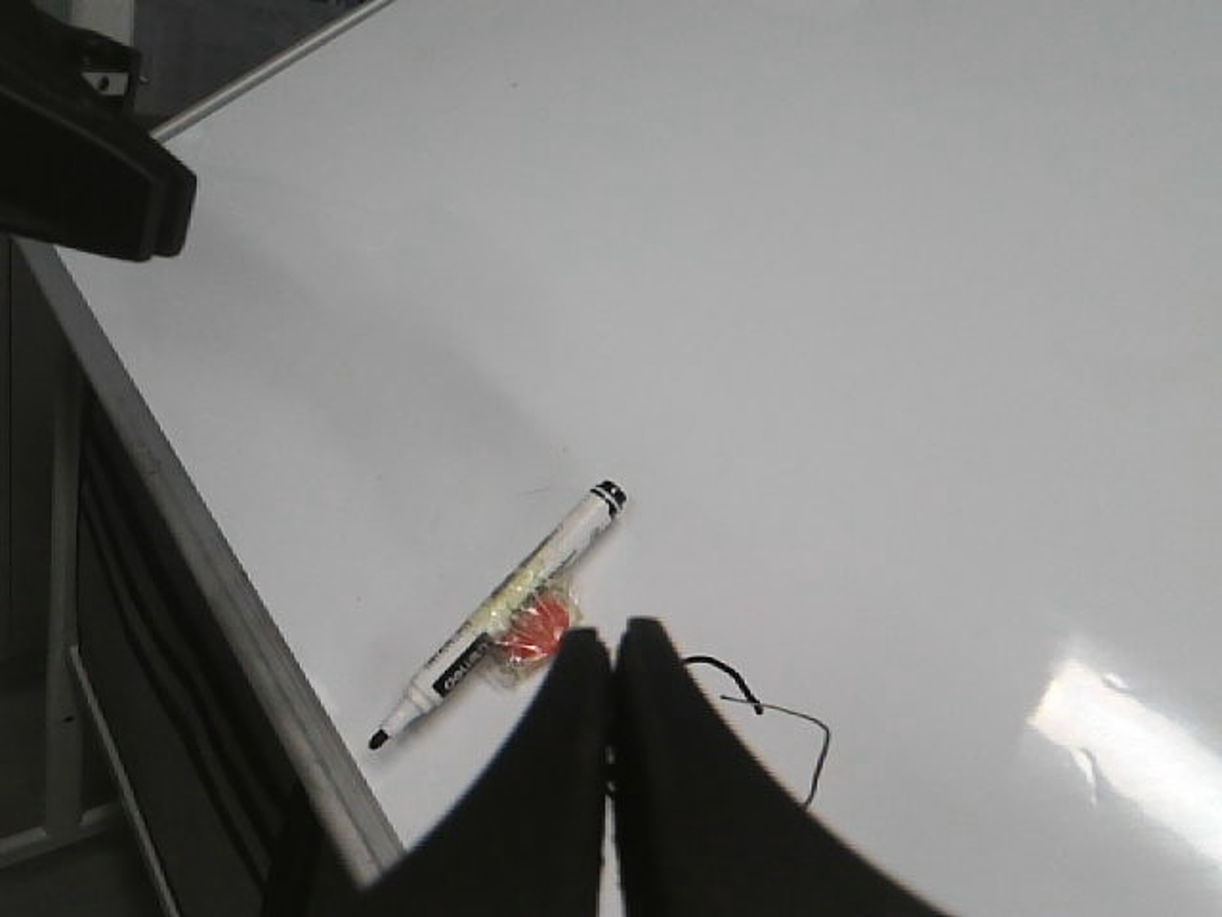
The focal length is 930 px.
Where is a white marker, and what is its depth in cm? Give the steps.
Location: (489, 621)
Endpoints: (371, 747), (618, 487)
Size in pixels = √((618 - 371)² + (747 - 487)²) = 359 px
True size ≈ 14.1 cm
Depth = focal length × true size / size in pixels = 930 × 14.1 / 359 = 36.5 cm
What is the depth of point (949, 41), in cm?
54.4
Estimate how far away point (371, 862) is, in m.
0.340
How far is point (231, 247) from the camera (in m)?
0.573
